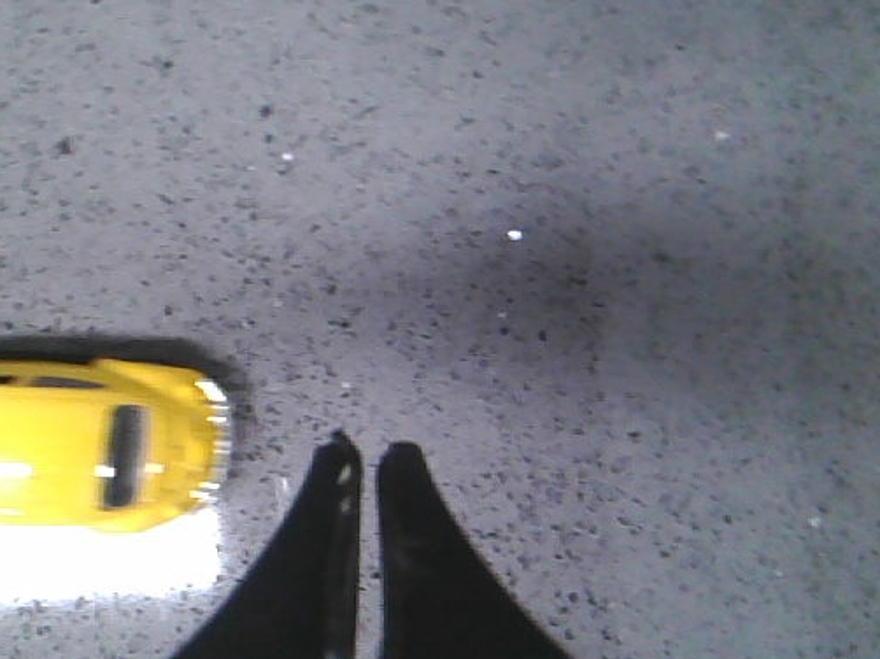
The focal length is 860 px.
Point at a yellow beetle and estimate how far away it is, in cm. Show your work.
Position in the image: (104, 444)
Endpoints: (18, 523), (23, 362)
Span in the image = sqrt((23 - 18)^2 + (523 - 362)^2) = 161 px
Physical span ≈ 4.1 cm
Distance from the camera = focal length * physical span / span in the image = 860 * 4.1 / 161 = 21.9 cm
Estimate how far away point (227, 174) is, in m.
0.256
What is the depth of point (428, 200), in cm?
25.8
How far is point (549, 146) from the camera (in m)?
0.261
